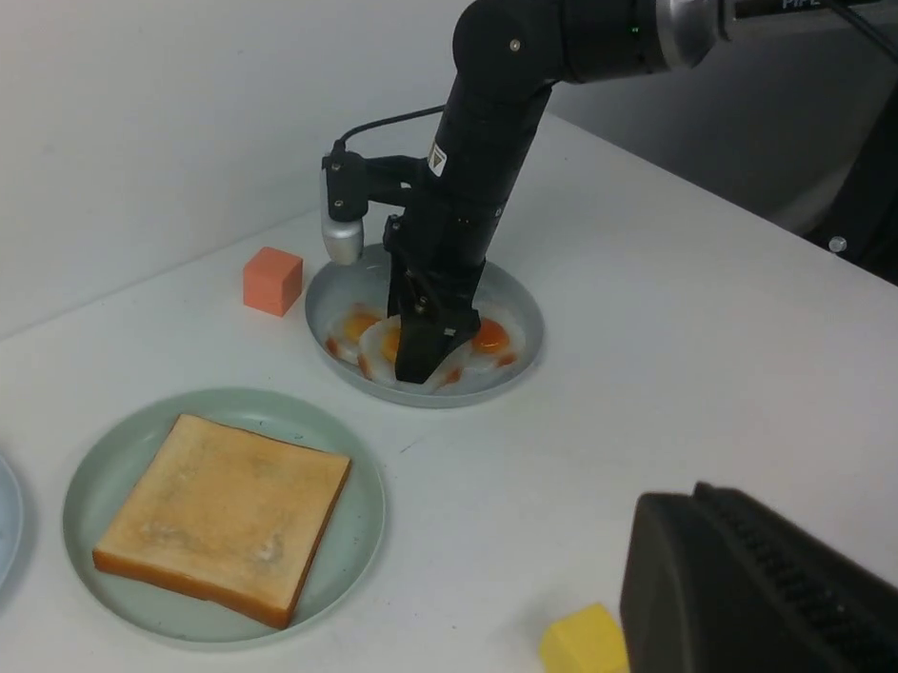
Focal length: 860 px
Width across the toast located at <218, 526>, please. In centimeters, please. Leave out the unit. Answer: 11.6
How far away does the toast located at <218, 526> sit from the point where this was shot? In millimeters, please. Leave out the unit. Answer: 497
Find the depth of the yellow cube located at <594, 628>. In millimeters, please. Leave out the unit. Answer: 453
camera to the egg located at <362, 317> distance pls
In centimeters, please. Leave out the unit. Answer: 67.1
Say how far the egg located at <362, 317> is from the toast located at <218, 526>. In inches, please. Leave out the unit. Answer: 9.1
